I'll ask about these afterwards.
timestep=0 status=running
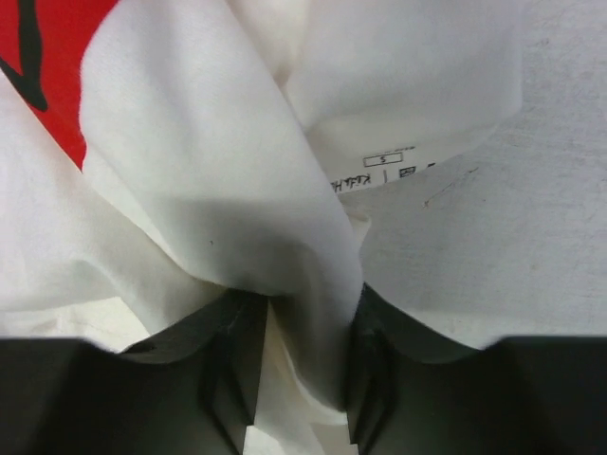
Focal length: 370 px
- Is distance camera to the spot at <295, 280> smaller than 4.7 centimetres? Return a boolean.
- false
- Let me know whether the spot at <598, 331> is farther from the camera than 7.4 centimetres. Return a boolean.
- true
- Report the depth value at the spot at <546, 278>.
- Approximately 14 centimetres.
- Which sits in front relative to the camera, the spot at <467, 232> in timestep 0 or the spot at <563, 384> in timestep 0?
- Looks like the spot at <563, 384> in timestep 0.
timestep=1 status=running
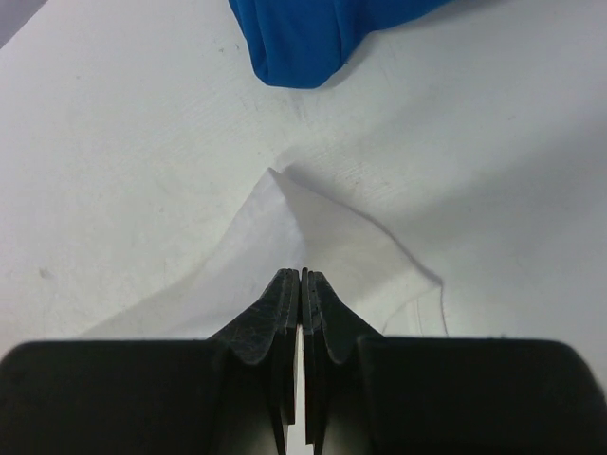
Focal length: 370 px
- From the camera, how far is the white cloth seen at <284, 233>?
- About 35 centimetres from the camera.
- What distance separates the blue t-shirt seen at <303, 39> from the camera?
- 28 centimetres, roughly.
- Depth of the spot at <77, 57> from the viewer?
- 41 centimetres from the camera.
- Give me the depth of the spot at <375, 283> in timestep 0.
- Approximately 15 centimetres.
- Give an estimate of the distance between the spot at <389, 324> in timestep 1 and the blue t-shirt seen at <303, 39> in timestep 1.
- Around 25 centimetres, point to point.
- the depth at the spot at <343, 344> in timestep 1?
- Depth: 7 centimetres.
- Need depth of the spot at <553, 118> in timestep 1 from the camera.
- Close to 28 centimetres.
